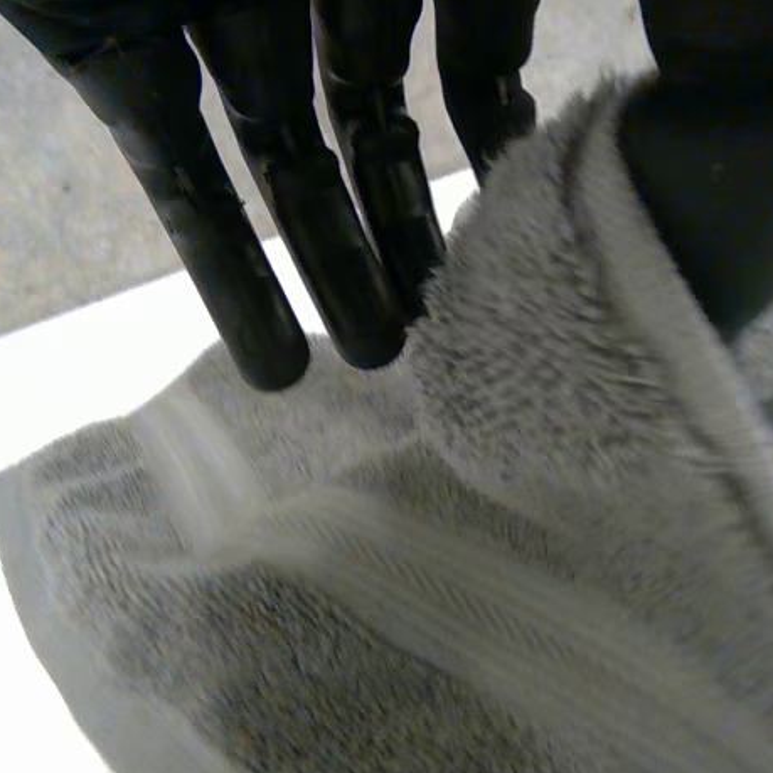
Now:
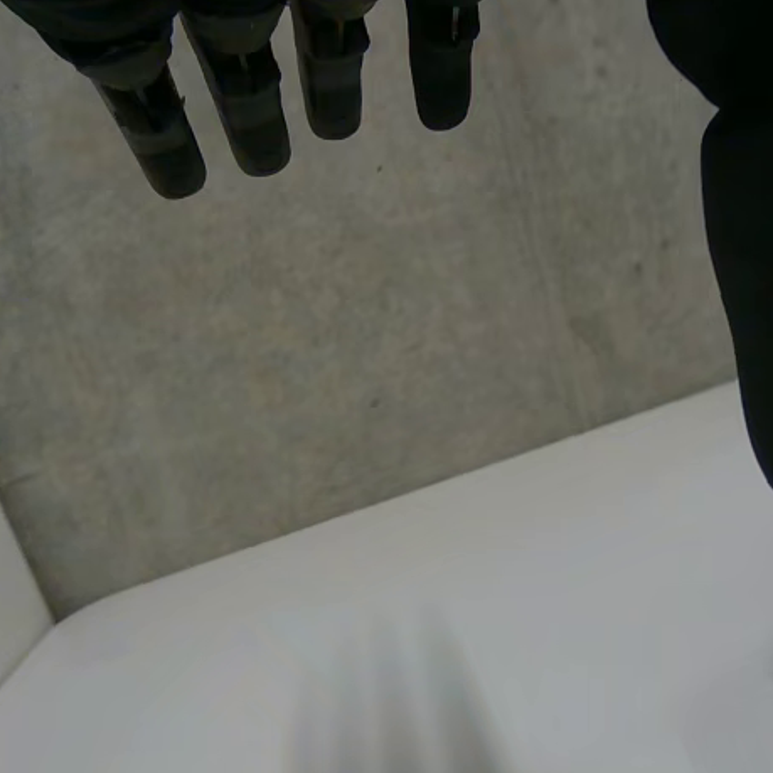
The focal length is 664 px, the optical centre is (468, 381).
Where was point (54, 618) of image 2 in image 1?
out of view
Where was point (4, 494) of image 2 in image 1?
out of view
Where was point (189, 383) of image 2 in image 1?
out of view
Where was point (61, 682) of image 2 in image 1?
out of view
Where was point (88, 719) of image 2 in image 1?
out of view
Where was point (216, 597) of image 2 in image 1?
out of view
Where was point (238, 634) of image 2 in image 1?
out of view
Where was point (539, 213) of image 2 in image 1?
out of view
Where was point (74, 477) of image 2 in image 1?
out of view
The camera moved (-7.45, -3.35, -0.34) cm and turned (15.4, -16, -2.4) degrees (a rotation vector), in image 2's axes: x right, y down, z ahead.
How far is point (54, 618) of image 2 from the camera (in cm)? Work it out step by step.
Same point in image 1: out of view, so can't triangulate
Estimated depth ≈ 62.8 cm
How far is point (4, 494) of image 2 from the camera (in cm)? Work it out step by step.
Same point in image 1: out of view, so can't triangulate
Estimated depth ≈ 61.7 cm
